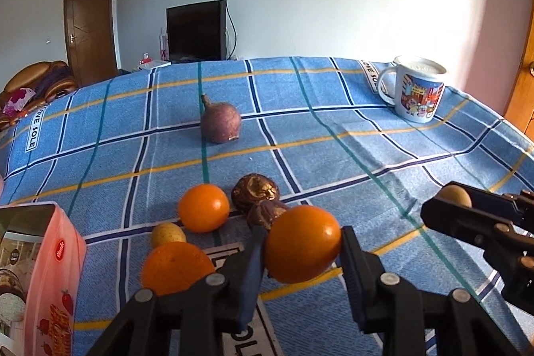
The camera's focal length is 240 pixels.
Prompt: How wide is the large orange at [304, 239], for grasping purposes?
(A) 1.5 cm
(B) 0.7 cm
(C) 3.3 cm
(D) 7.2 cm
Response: (C) 3.3 cm

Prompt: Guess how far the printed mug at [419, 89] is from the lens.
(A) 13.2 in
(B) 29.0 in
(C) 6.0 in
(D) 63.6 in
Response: (A) 13.2 in

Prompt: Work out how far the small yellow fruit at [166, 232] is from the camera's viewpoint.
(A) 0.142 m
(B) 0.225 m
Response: (A) 0.142 m

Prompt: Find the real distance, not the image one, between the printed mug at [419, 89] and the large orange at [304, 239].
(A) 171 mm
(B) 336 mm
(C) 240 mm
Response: (B) 336 mm

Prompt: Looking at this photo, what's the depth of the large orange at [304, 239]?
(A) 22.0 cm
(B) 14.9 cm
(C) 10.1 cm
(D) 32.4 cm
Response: (C) 10.1 cm

